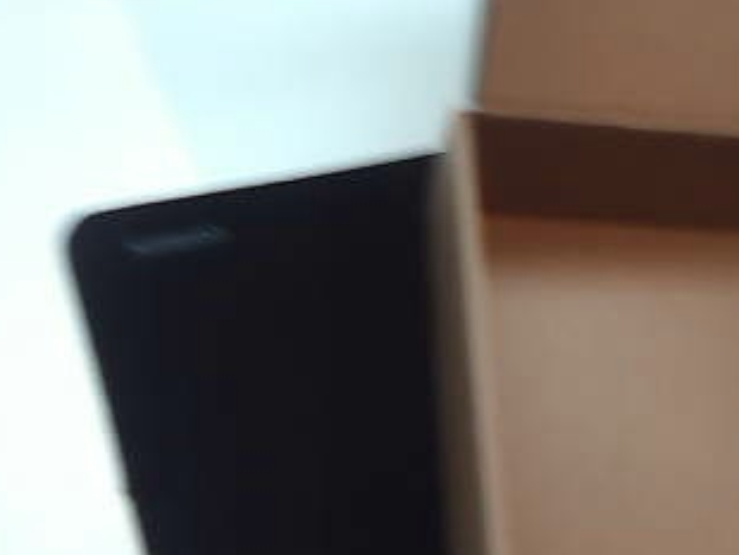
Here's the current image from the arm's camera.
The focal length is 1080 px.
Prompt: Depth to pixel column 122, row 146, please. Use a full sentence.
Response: The distance between the lens and pixel column 122, row 146 is 440mm.

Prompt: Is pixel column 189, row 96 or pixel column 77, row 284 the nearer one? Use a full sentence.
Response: In the depth comparison of pixel column 189, row 96 and pixel column 77, row 284, the closer one is pixel column 77, row 284.

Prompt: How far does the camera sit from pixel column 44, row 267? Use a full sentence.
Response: The distance from the camera to pixel column 44, row 267 is 402mm.

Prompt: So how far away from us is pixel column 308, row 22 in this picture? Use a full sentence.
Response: From the look of it, pixel column 308, row 22 is 495mm from the camera.

